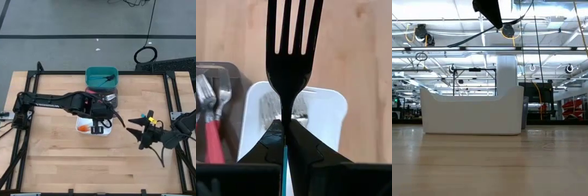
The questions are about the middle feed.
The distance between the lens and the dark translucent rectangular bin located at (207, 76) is 32.4 centimeters.
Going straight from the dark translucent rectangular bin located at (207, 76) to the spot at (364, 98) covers 28.6 centimeters.
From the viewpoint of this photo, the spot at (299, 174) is 7.6 centimeters away.
